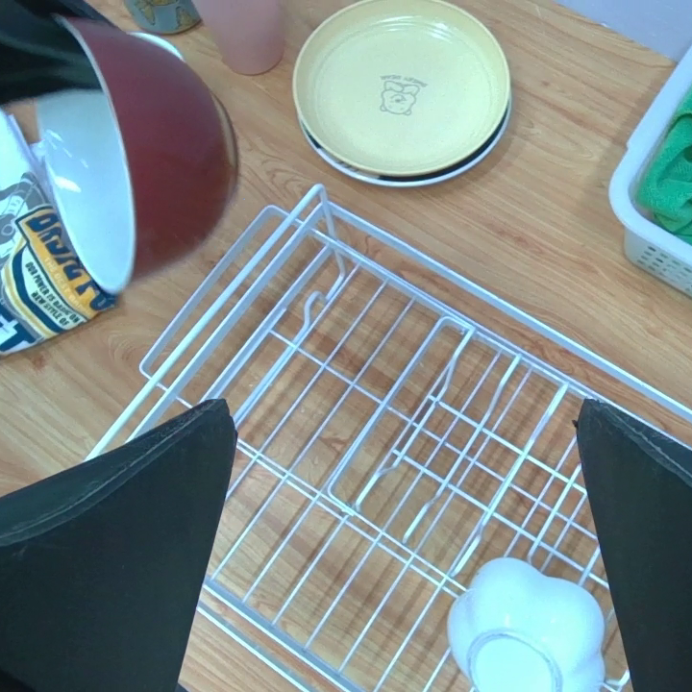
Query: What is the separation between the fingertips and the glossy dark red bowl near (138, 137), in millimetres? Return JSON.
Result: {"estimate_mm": 163}
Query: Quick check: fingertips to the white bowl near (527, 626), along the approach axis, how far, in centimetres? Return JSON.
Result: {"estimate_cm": 1.7}
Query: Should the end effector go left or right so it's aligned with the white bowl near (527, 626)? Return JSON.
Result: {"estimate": "right"}
